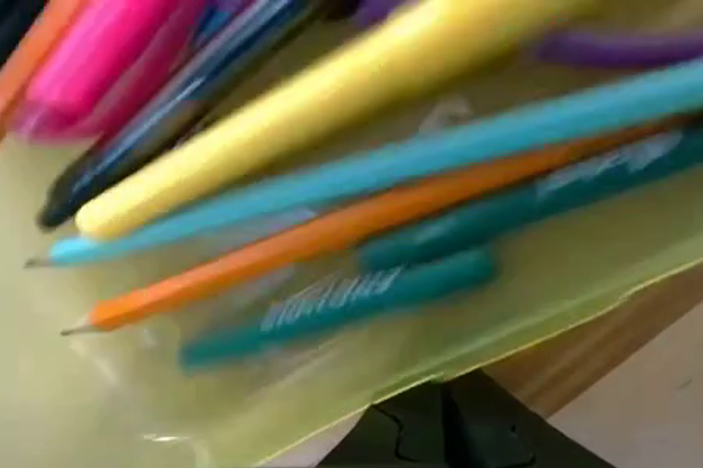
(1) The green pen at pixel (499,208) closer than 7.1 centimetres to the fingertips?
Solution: yes
